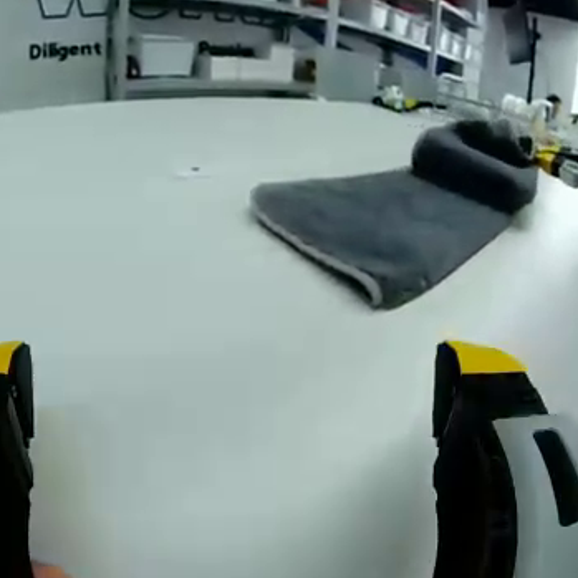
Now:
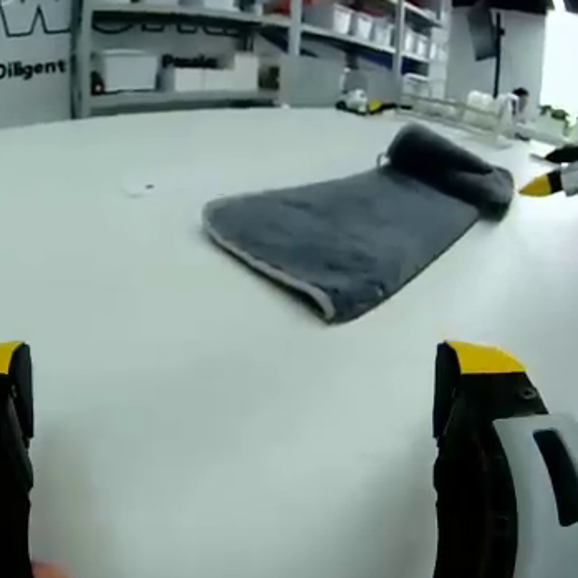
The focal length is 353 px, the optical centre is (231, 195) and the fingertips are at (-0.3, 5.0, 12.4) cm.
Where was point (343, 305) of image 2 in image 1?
[389, 292]
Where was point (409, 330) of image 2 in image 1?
[445, 323]
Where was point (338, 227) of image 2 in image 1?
[382, 217]
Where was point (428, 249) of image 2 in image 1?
[469, 242]
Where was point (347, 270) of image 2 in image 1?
[393, 258]
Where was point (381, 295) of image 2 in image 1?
[424, 285]
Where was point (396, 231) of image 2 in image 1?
[438, 223]
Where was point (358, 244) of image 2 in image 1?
[402, 234]
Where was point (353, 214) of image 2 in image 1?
[396, 206]
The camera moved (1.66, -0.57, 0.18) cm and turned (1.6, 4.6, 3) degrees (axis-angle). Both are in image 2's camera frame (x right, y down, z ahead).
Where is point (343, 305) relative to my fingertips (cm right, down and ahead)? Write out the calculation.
Match in image 1: (389, 292)
Lens distortion: too large to triangulate
Depth by eye: about 19.2 cm
Right of the camera: about 6.6 cm
Down from the camera: about 6.5 cm
Offset = (right, down, depth) - fingertips = (6.6, 6.5, 19.2) - (-0.3, 5.0, 12.4) = (6.9, 1.5, 6.8) cm
Between the fingers? no
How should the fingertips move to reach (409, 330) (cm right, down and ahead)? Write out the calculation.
Match in image 1: (445, 323)
Lens distortion: too large to triangulate
Depth by eye: about 18.0 cm
Right of the camera: about 10.7 cm
Down from the camera: about 8.1 cm
Offset = (right, down, depth) - fingertips = (10.7, 8.1, 18.0) - (-0.3, 5.0, 12.4) = (11.0, 3.1, 5.6) cm
Between the fingers? no
